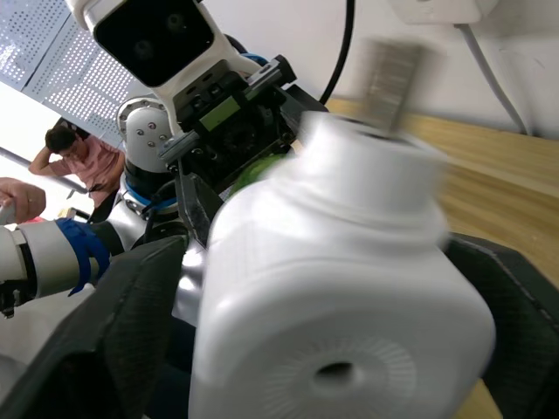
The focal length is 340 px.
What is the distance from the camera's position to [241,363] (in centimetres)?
6.2

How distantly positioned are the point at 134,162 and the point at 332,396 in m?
0.242

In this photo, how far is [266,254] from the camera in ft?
0.202

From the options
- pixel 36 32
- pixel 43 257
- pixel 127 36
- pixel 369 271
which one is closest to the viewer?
pixel 369 271

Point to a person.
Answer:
(75, 157)

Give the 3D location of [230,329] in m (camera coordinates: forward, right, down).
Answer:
(0.060, -0.009, 0.021)

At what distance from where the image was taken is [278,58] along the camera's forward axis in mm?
163

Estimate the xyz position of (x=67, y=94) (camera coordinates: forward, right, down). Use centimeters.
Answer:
(99.3, -64.3, -34.8)

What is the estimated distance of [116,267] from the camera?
0.075 m

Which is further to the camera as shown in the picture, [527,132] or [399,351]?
[527,132]

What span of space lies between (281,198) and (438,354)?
1.64 inches

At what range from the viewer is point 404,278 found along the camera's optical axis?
0.060 meters

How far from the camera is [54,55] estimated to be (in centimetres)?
95.6

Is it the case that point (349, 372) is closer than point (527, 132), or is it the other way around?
point (349, 372)

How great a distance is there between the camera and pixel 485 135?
403 millimetres

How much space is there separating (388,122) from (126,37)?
124 mm

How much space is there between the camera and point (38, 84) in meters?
0.957

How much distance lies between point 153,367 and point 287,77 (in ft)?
0.453
